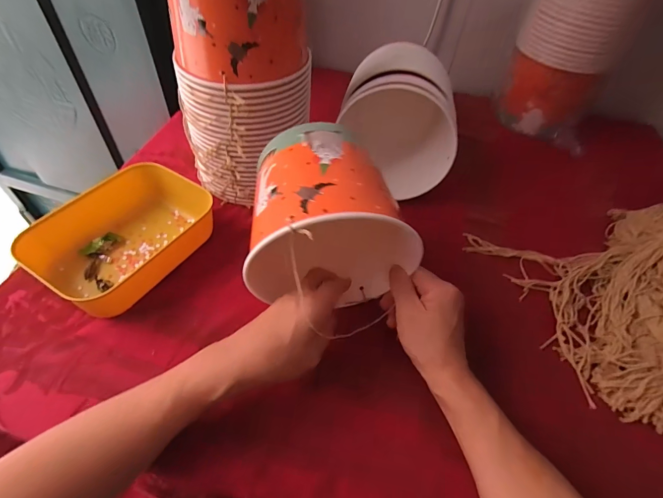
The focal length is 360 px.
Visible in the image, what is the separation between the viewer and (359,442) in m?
0.332

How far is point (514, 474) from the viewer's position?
0.908ft

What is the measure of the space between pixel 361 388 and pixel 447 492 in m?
0.110

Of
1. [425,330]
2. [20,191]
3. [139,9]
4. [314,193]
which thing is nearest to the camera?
[314,193]

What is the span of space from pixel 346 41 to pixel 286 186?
575mm

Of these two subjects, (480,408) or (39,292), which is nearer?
(480,408)

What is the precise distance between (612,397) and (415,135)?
419 mm

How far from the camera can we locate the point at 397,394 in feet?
1.161

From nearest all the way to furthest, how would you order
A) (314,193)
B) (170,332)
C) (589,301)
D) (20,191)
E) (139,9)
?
(314,193) < (170,332) < (589,301) < (139,9) < (20,191)

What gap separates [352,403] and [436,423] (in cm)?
8.1

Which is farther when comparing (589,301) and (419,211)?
(419,211)

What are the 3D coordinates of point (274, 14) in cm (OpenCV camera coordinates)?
(-5.7, -23.3, 35.2)

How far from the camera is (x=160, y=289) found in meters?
0.412

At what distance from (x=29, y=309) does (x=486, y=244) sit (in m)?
0.562

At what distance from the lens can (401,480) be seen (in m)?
0.319

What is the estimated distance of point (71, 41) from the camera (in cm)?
64.4

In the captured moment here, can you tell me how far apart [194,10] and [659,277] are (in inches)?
23.31

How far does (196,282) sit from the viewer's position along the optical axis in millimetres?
420

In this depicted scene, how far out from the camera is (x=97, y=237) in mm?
443

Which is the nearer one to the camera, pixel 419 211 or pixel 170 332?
pixel 170 332

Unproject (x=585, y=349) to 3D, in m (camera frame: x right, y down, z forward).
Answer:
(0.279, 0.110, 0.395)

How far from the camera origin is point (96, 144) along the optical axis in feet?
2.628

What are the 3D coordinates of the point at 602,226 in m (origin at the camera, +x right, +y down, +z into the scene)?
(0.406, -0.034, 0.538)
